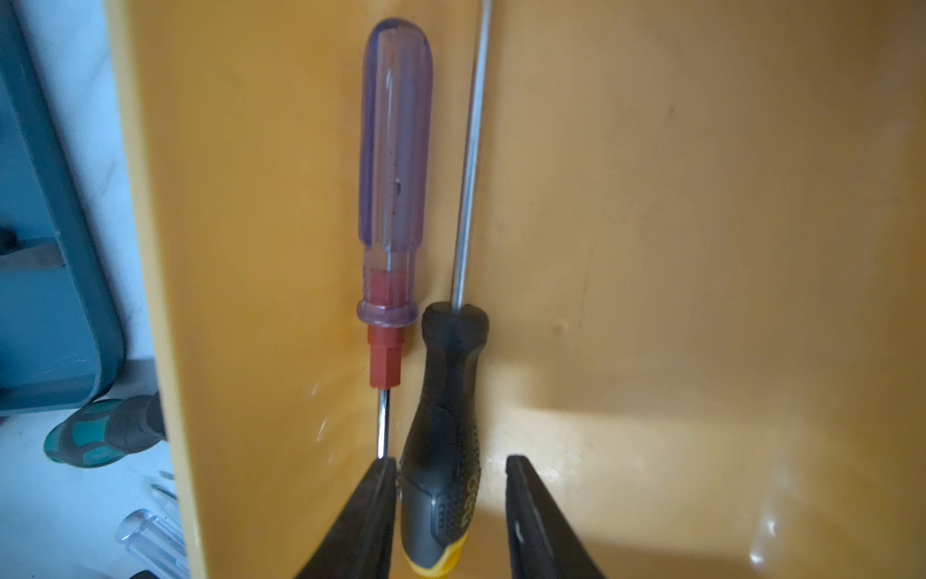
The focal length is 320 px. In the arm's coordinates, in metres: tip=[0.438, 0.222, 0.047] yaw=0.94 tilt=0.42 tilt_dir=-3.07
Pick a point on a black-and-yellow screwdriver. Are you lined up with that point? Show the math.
Black-and-yellow screwdriver: pixel (451, 402)
Where the gripper would land: (454, 467)
Gap right in the image ≈ -0.001 m
Gap up in the image ≈ 0.019 m
Image right, in the arm's axes = (cos(yaw), sin(yaw)) = (cos(0.94), sin(0.94)) = (0.590, 0.808)
Image up, in the arm's axes = (-sin(yaw), cos(yaw)) = (-0.808, 0.590)
Move = gap right · image right + gap up · image up = -0.001 · (0.590, 0.808) + 0.019 · (-0.808, 0.590) = (-0.016, 0.010) m
Target = tip + move = (0.438, 0.222) + (-0.016, 0.010) = (0.422, 0.232) m
Length of the move = √((-0.016)² + 0.010²) = 0.019 m
Lined up (within 0.02 m)? 0.019 < 0.02, so yes
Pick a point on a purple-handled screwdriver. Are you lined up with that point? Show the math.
Purple-handled screwdriver: pixel (396, 149)
Where the gripper would land: (454, 467)
Gap right in the image ≈ -0.018 m
Gap up in the image ≈ 0.088 m
Image right, in the arm's axes = (cos(yaw), sin(yaw)) = (cos(0.94), sin(0.94)) = (0.590, 0.808)
Image up, in the arm's axes = (-sin(yaw), cos(yaw)) = (-0.808, 0.590)
Move = gap right · image right + gap up · image up = -0.018 · (0.590, 0.808) + 0.088 · (-0.808, 0.590) = (-0.082, 0.037) m
Target = tip + move = (0.438, 0.222) + (-0.082, 0.037) = (0.356, 0.259) m
Length of the move = √((-0.082)² + 0.037²) = 0.090 m
Lined up (within 0.02 m)? 0.090 ≥ 0.02, so no
